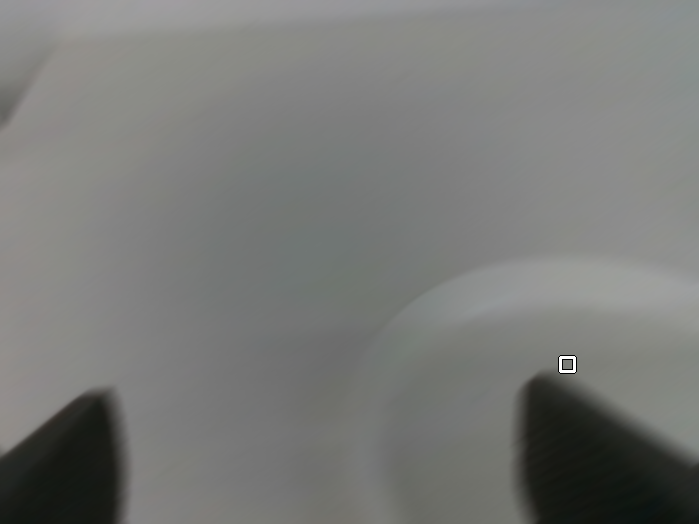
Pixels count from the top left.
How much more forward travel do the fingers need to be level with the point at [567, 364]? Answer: 143 millimetres
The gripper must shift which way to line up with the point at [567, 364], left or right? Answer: Right
